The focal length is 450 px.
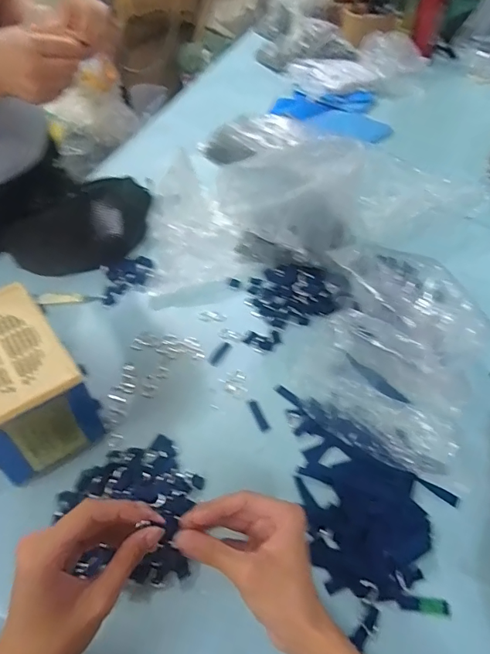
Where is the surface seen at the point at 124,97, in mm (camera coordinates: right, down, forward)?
(-534, -1022, 2013)

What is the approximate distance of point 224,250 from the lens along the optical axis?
0.757 m

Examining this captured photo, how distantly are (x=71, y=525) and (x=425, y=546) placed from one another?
13.60 inches

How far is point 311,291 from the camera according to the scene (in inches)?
27.20

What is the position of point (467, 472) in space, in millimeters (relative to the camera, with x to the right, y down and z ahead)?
(252, 165, 513)

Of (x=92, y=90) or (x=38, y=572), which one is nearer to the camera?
(x=38, y=572)

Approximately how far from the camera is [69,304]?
677mm

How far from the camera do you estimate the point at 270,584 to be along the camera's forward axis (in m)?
0.350

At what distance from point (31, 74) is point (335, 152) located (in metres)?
0.391

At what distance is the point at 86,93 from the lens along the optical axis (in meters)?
1.948

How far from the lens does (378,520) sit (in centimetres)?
46.8

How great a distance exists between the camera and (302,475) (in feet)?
1.678

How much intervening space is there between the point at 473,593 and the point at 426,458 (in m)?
0.127

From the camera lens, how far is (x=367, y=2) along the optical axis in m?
1.408

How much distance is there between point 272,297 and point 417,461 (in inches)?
12.96

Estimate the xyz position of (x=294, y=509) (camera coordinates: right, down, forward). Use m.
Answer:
(0.043, 0.156, 0.387)

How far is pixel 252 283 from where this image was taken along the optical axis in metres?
0.723

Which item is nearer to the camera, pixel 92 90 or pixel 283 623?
pixel 283 623

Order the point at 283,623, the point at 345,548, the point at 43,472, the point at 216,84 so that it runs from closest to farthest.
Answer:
the point at 283,623 → the point at 345,548 → the point at 43,472 → the point at 216,84

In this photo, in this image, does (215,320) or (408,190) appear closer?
(215,320)

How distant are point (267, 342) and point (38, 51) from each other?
442mm

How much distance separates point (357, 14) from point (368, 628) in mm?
1615

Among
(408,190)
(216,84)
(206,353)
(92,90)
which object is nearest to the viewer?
(206,353)
